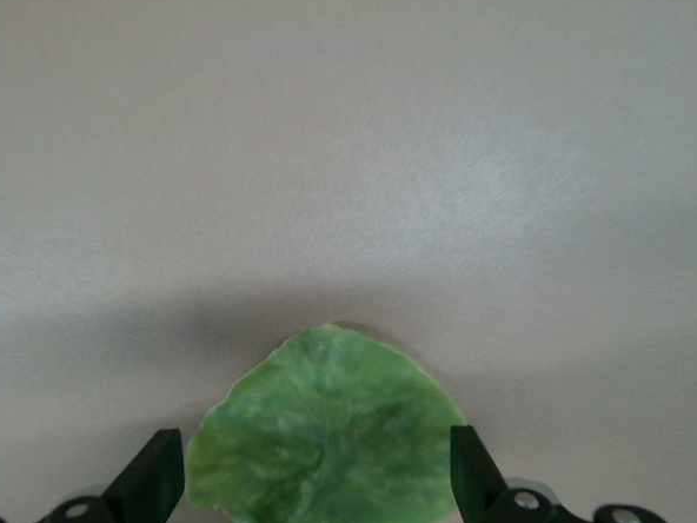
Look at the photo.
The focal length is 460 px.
please estimate depth for the point at (12, 207)
(in inches) Digits only.
7.8
How far would I have to move to get from the point at (12, 207) to the point at (496, 176) in a straight line (inches)? Digits only.
8.3
Give me the range from the camera to the point at (211, 329). (in inches) Digits only.
7.7
Along the viewing direction, how far away is the point at (364, 346) (inches)? Digits only.
6.9
The point at (599, 132) — depth (inches)? Digits only.
7.5
Along the viewing direction, how far away is the point at (490, 194) (inches)? Digits only.
7.6
